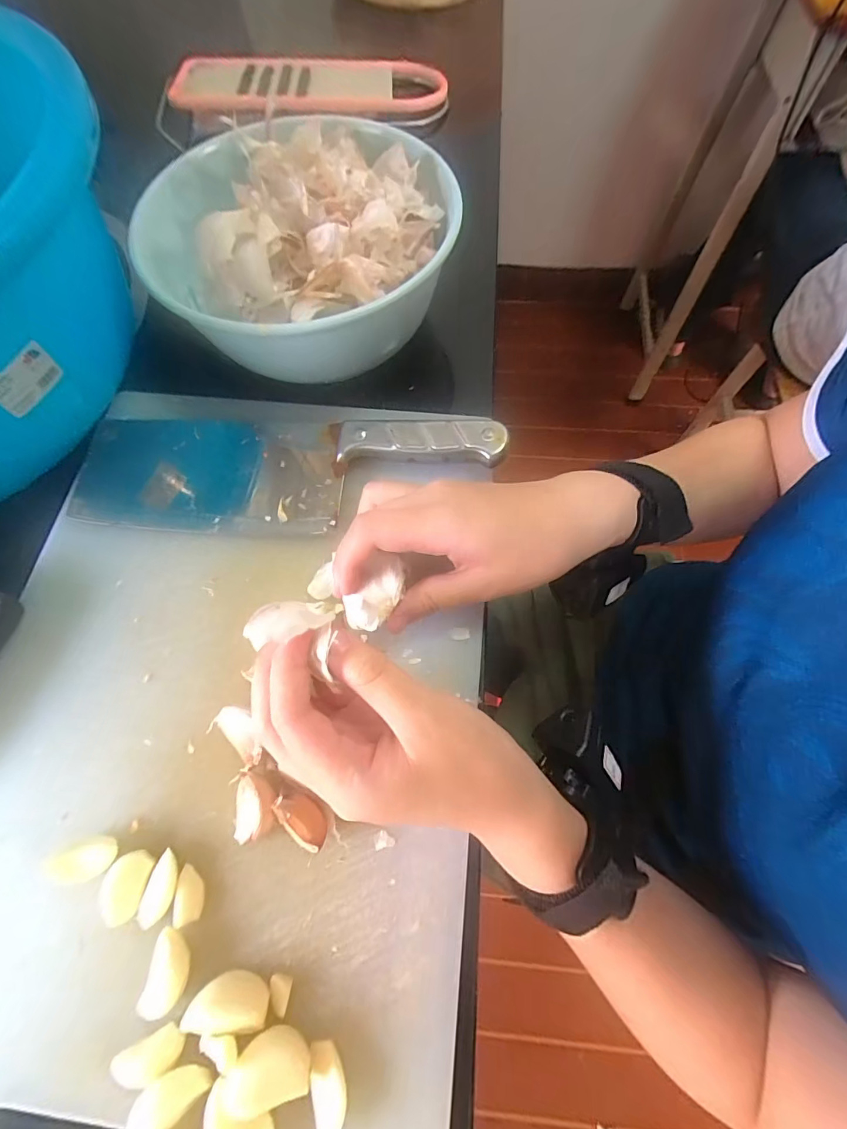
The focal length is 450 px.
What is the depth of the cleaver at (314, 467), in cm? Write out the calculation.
Opposite edges: (82, 467), (494, 464)
Actual size ≈ 26.2 cm
Apparent size = sqrt((494 - 82)^2 + (467 - 464)^2) = 412 px
Distance = focal length * actual size / apparent size = 450 * 26.2 / 412 = 28.6 cm
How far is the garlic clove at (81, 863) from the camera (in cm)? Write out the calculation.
Opposite edges: (48, 876), (118, 844)
Actual size ≈ 3.6 cm
Apparent size = sqrt((118 - 48)^2 + (876 - 844)^2) = 77 px
Distance = focal length * actual size / apparent size = 450 * 3.6 / 77 = 21.0 cm
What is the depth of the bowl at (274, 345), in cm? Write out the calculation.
Opposite edges: (128, 236), (458, 236)
Actual size ≈ 22.5 cm
Apparent size = 458 - 128 = 330 px
Distance = focal length * actual size / apparent size = 450 * 22.5 / 330 = 30.7 cm
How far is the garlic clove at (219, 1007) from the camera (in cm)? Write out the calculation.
Opposite edges: (186, 1009), (268, 1008)
Actual size ≈ 3.5 cm
Apparent size = sqrt((268 - 186)^2 + (1009 - 1008)^2) = 82 px
Distance = focal length * actual size / apparent size = 450 * 3.5 / 82 = 19.2 cm
